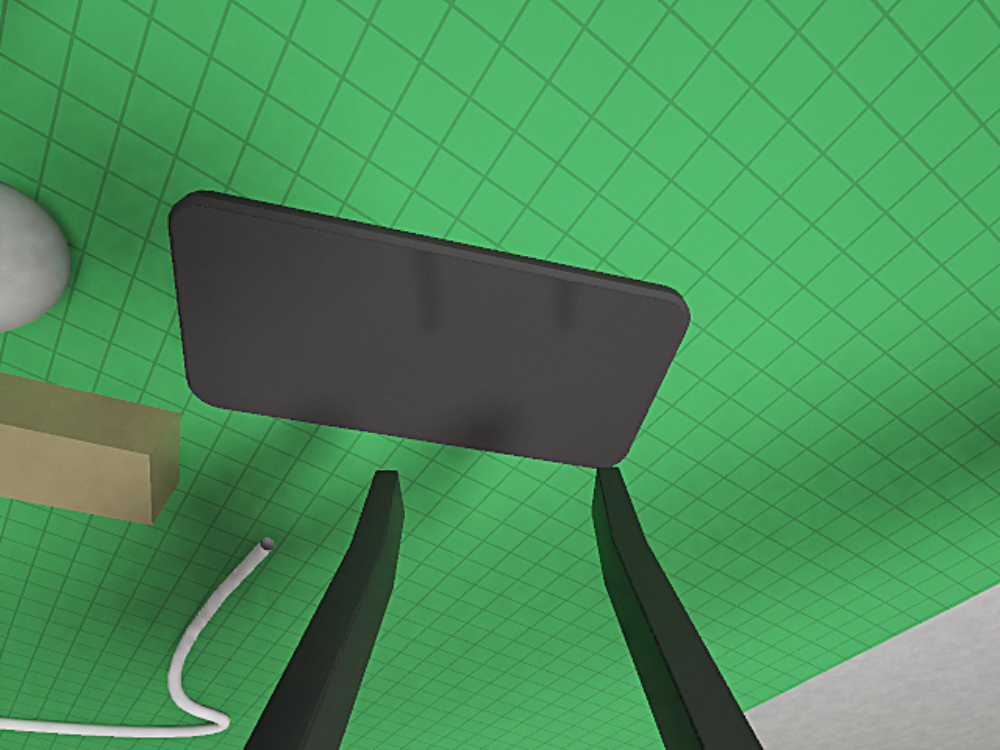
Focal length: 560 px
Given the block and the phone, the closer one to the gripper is the phone.
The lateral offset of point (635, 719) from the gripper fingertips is 8 centimetres to the right.
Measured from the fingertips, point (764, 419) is 11 centimetres away.
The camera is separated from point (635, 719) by 33 centimetres.
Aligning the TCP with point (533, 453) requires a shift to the right.
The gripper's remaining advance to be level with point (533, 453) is 5 centimetres.
